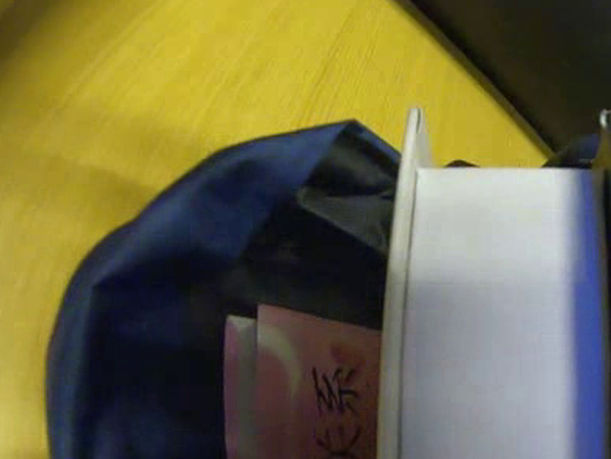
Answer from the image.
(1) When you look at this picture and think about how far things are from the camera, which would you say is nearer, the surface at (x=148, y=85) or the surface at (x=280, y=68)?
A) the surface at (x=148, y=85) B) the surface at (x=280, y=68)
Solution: A
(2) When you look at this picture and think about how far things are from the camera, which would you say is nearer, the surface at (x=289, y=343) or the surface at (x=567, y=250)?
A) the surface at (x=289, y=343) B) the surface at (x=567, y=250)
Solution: B
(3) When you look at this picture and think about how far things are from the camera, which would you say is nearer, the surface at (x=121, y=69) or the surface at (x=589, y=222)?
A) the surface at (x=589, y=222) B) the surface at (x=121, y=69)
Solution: A
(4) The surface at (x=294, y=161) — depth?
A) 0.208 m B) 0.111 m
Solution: A
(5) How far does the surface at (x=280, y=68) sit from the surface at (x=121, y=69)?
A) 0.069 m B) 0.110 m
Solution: B
